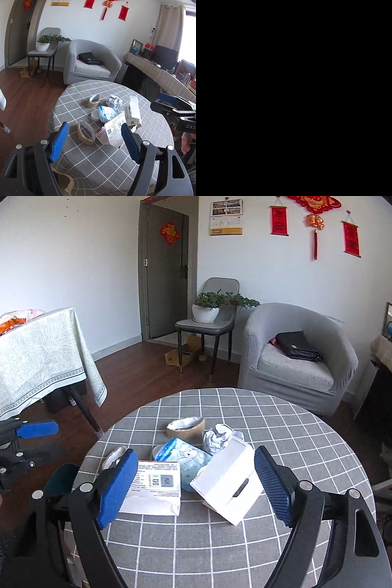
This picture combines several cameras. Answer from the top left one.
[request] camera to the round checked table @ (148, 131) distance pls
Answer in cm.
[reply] approximately 27.6 cm
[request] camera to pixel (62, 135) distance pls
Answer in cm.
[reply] approximately 9.2 cm
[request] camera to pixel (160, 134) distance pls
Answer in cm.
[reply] approximately 27.6 cm
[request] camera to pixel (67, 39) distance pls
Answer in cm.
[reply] approximately 116.1 cm
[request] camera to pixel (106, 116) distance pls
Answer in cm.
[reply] approximately 24.8 cm
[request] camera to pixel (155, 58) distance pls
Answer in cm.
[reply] approximately 141.3 cm
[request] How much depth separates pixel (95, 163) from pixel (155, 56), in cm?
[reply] approximately 122.8 cm
